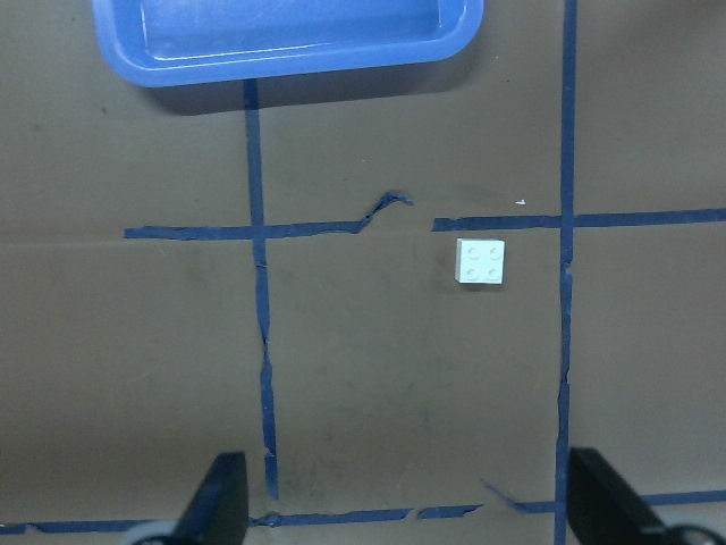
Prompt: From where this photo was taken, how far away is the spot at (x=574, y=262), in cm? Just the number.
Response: 41.0

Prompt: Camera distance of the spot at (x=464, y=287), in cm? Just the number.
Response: 41.1

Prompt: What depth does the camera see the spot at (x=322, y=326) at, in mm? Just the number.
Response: 414

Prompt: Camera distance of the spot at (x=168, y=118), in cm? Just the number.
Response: 39.2

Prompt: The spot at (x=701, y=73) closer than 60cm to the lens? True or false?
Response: true

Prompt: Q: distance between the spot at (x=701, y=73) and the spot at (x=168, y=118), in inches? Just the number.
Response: 15.7

